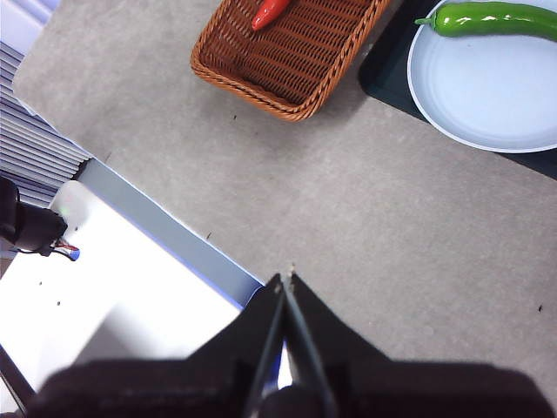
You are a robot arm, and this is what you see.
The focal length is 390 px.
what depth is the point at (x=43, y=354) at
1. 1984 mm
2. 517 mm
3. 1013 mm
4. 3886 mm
2.
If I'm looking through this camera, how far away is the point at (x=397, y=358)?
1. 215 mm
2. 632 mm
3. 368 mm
3.
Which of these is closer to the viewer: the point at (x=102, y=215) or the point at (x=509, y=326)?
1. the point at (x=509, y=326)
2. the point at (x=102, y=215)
1.
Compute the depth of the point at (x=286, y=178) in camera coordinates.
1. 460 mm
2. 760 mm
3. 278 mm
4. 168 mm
1.
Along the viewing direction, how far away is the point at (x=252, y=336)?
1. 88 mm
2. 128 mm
1.
